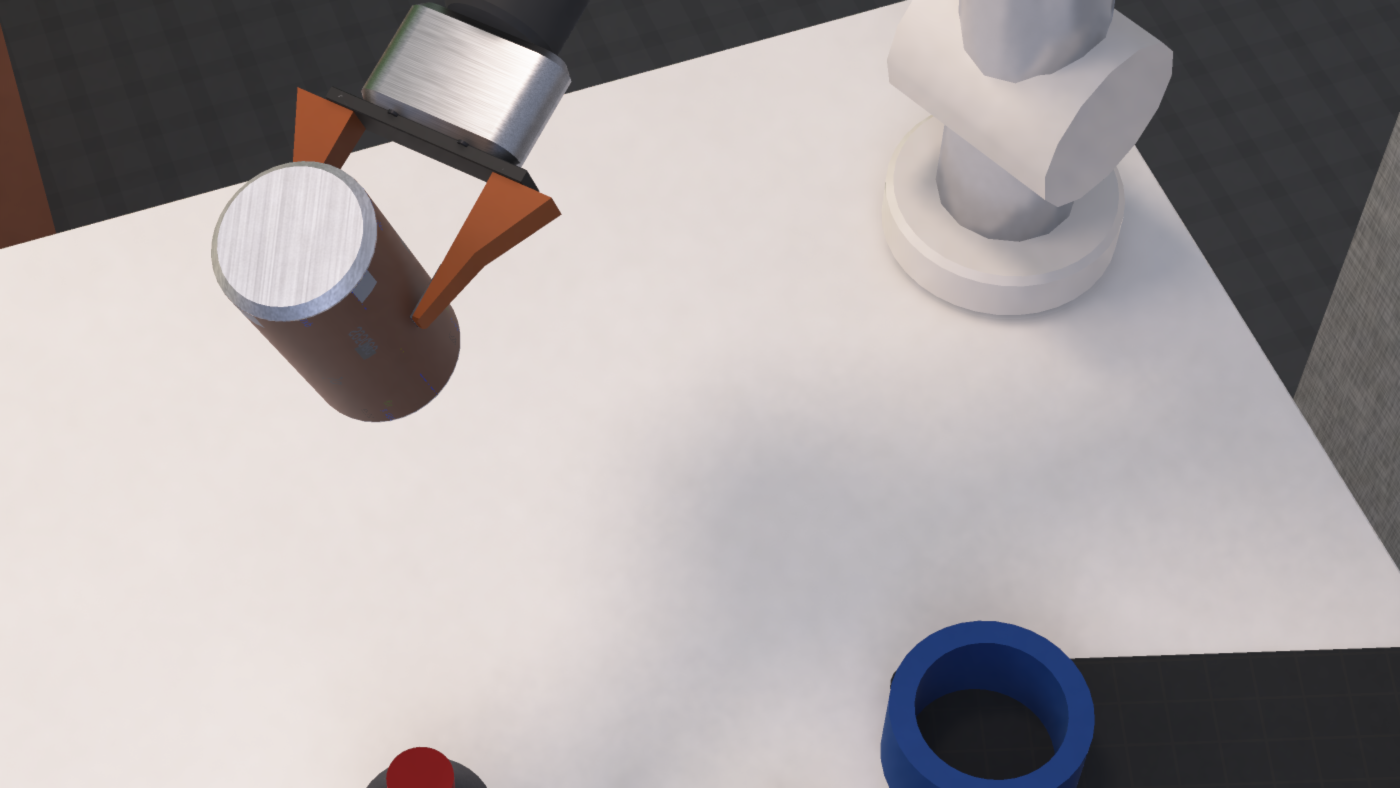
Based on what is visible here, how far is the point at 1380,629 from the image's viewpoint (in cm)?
142.1

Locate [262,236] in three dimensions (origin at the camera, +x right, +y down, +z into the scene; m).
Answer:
(-0.166, -0.060, 1.026)

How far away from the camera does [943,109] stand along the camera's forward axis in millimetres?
1447

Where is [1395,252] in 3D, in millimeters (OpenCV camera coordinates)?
(535, -109, 2080)

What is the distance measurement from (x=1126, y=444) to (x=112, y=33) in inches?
61.00

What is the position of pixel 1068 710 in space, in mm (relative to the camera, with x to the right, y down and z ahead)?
(181, 156, 1331)

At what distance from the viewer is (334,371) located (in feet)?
3.50

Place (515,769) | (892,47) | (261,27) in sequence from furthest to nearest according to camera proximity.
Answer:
(261,27) → (892,47) → (515,769)

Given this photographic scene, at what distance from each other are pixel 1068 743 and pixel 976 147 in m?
0.33

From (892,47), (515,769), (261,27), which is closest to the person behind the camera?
(515,769)

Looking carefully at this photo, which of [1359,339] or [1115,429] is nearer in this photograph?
[1115,429]

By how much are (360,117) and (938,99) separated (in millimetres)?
434

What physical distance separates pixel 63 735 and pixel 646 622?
30.1cm

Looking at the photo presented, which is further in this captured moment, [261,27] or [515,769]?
[261,27]

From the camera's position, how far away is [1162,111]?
2717 millimetres

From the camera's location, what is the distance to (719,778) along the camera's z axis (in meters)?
1.36

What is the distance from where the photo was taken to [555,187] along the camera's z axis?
61.94 inches

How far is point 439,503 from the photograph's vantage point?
4.748 ft

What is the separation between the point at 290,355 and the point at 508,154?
4.65 inches

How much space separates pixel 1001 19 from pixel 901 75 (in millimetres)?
99

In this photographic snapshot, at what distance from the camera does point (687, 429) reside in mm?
1479

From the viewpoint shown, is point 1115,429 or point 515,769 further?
point 1115,429

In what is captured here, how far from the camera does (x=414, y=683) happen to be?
4.543 feet
